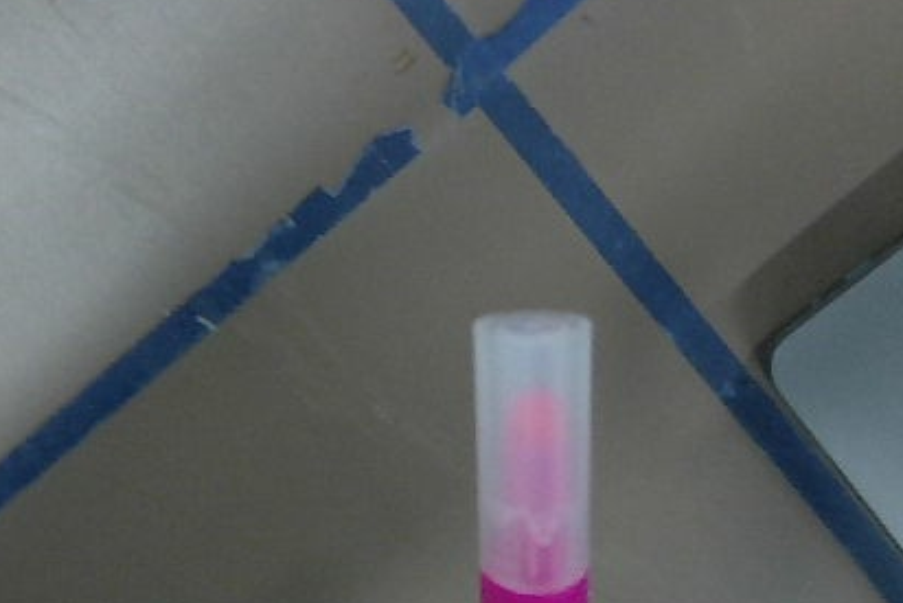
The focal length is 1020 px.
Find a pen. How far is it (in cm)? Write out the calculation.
Pixel: (531, 354)
Edge pixels: (483, 595), (586, 595)
Size in the image = 586 - 483 = 103 px
Real size ≈ 1.5 cm
Depth = focal length * real size / size in the image = 1020 * 1.5 / 103 = 14.9 cm
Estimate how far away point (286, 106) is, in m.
0.25
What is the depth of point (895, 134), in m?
0.25
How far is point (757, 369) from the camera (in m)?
0.26
